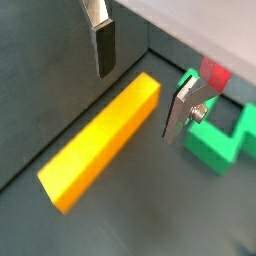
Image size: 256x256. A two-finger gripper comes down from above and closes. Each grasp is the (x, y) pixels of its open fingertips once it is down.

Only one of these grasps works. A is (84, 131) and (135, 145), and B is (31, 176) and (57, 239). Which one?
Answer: A

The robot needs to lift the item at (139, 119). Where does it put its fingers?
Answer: [[80, 130], [108, 188]]

